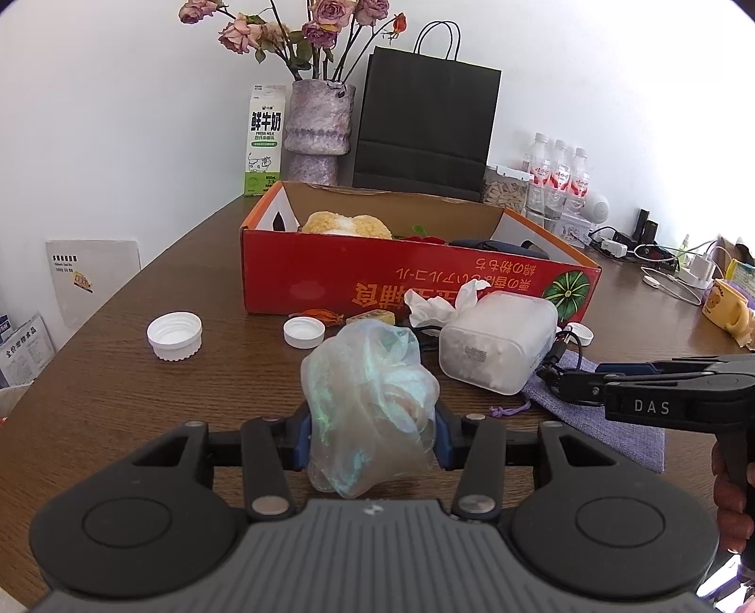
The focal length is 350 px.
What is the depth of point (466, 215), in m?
0.481
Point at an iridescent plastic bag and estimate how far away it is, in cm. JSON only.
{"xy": [371, 394], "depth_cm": 11.2}
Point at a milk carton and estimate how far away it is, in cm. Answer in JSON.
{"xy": [268, 98], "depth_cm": 56.8}
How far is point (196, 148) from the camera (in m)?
0.684
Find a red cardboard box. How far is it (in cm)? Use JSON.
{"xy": [292, 271], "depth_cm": 25.4}
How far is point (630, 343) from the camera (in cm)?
32.2
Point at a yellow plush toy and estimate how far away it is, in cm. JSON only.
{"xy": [323, 222], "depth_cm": 32.4}
